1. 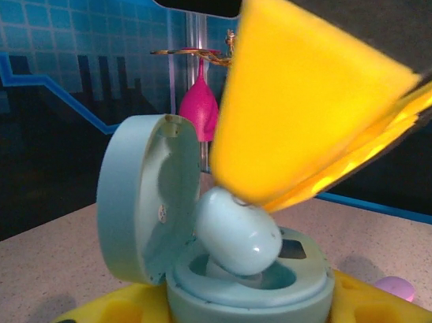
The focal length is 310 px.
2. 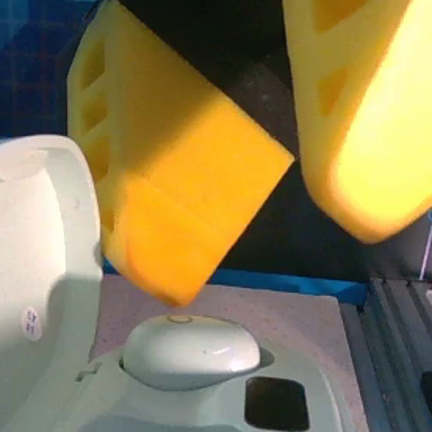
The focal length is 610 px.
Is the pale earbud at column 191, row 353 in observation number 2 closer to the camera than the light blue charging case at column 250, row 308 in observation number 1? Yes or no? No
